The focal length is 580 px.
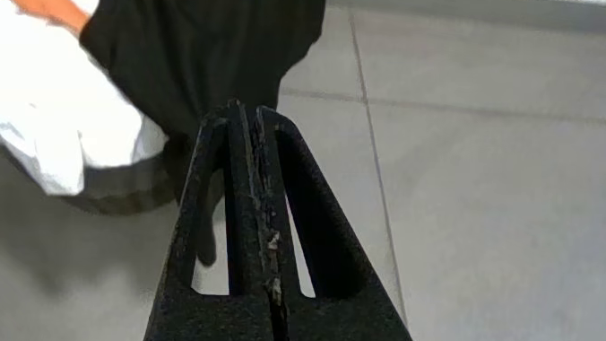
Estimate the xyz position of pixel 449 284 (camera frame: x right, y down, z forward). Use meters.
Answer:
(0.197, 0.156, 0.853)

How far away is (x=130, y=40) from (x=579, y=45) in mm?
989

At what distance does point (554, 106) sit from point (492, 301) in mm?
422

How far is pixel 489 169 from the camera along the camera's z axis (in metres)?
0.985

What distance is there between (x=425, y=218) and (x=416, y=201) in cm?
2.9

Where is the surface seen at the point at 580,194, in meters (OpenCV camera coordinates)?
(0.429, 0.035, 1.000)

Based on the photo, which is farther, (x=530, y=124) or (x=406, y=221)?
(x=530, y=124)

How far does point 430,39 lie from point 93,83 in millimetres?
780

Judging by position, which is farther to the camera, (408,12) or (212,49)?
(408,12)

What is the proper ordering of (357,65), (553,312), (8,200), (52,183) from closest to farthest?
(52,183) → (8,200) → (553,312) → (357,65)

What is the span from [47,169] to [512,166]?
76.3 centimetres

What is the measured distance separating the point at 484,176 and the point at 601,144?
24.7 cm

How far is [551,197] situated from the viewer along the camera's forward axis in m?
0.983

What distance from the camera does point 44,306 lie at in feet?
2.262

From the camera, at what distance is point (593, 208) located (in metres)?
0.990

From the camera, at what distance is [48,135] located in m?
0.463

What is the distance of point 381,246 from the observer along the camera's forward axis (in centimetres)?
85.9

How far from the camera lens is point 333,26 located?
3.550ft

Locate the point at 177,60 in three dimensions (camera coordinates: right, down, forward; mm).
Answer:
(-108, -95, 484)

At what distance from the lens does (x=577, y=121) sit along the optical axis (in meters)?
1.091

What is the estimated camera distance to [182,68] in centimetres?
47.9

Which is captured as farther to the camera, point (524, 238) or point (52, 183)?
point (524, 238)

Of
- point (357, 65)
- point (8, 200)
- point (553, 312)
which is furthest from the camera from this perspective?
point (357, 65)
